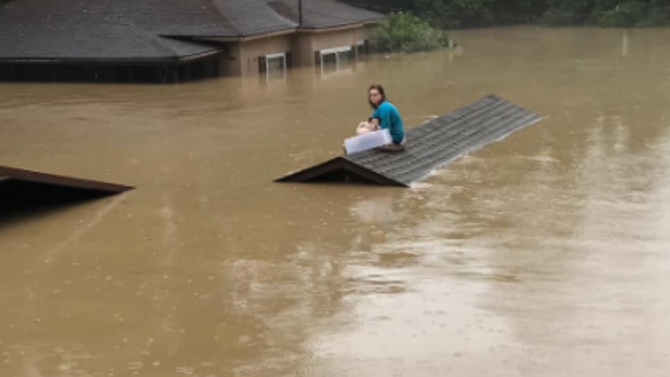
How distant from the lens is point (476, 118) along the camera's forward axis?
21.0 m

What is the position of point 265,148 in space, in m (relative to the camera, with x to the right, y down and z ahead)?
(-1.12, -0.64, 19.67)

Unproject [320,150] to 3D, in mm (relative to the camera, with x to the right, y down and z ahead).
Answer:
(-225, -604, 19441)

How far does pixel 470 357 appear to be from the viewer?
8679 mm

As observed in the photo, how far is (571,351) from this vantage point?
28.7ft

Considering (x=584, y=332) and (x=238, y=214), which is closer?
(x=584, y=332)

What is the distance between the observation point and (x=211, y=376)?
8.45 m

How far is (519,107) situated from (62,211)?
447 inches

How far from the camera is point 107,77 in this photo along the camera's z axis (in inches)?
1332

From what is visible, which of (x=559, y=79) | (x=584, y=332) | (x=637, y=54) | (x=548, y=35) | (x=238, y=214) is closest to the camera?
(x=584, y=332)

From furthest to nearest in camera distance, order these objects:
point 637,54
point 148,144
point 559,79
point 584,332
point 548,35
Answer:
point 548,35 → point 637,54 → point 559,79 → point 148,144 → point 584,332

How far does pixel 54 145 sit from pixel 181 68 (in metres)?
13.6

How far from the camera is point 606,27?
5839 centimetres

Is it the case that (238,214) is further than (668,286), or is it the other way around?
(238,214)

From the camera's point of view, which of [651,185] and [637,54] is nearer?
[651,185]

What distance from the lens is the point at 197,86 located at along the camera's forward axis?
31.5 meters

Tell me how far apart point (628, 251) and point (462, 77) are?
2125cm

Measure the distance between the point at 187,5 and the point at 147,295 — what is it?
85.5 feet

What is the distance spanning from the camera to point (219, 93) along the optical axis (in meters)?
29.5

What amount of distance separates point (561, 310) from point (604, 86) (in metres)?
20.0

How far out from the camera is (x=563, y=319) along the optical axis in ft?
31.5

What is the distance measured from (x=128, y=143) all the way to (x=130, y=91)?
1004cm

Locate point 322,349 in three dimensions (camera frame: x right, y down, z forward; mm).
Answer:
(-89, 1188, 8962)
